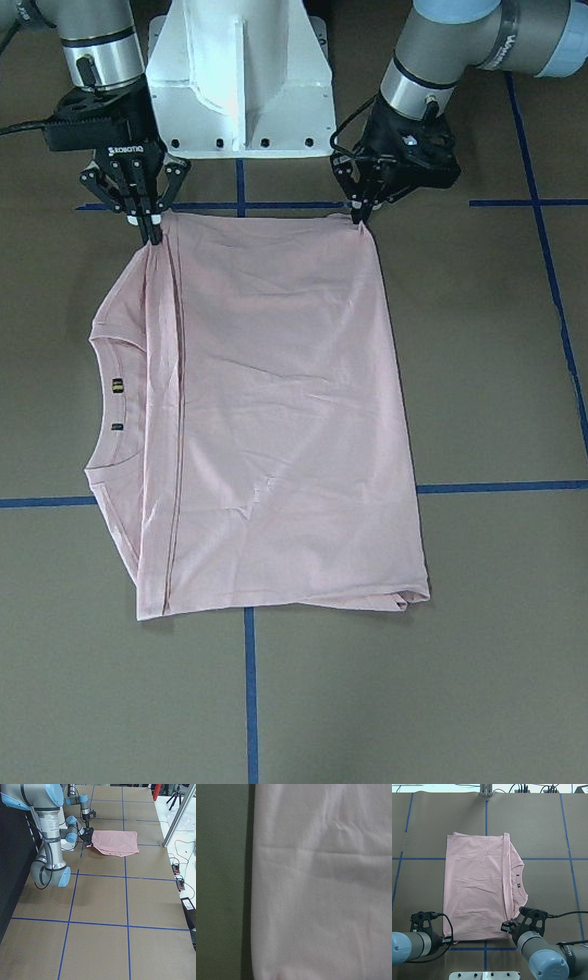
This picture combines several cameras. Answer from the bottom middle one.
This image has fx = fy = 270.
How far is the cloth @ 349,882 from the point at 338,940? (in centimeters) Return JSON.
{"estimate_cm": 4}
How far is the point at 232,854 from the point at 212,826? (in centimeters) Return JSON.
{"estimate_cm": 2}
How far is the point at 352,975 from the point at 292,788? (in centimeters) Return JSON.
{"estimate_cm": 13}
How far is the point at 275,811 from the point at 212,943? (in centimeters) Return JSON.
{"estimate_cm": 9}
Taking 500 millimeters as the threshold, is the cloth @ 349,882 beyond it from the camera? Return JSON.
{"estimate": false}
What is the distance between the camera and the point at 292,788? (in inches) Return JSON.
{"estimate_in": 7}
